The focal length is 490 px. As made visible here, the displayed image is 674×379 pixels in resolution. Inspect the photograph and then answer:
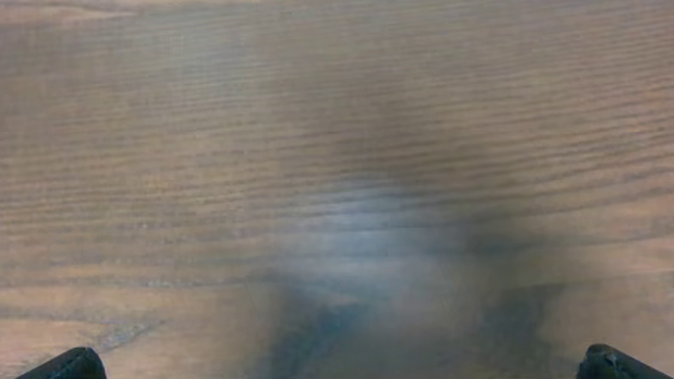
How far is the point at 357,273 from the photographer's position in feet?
0.641

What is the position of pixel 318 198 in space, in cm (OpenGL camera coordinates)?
(-0.8, -0.4, -21.4)

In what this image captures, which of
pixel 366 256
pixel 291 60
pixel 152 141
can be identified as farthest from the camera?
pixel 291 60

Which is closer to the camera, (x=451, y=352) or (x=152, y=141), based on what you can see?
(x=451, y=352)

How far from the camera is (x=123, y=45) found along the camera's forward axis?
0.871ft

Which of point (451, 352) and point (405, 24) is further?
point (405, 24)

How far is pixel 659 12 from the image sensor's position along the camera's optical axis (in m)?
0.269

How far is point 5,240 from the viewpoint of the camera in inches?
8.12

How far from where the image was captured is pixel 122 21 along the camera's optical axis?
0.276m

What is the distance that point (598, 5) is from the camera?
273 mm

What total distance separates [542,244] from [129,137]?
194 mm

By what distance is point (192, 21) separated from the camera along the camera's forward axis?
0.274 meters

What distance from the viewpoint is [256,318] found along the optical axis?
18.7 centimetres

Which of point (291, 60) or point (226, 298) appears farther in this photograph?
point (291, 60)

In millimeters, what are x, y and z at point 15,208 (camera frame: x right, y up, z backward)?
(-143, -9, -215)

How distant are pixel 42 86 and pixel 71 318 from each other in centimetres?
13.1

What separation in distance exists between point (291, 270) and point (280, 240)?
1.4 centimetres

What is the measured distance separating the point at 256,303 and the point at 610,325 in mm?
136

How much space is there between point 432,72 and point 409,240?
0.095 metres

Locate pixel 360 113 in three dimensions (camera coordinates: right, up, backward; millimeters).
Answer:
(11, 37, -238)

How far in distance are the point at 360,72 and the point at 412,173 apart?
6.5 centimetres

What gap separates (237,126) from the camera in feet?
0.771

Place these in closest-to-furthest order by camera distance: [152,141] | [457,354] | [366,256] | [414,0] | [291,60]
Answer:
[457,354] < [366,256] < [152,141] < [291,60] < [414,0]
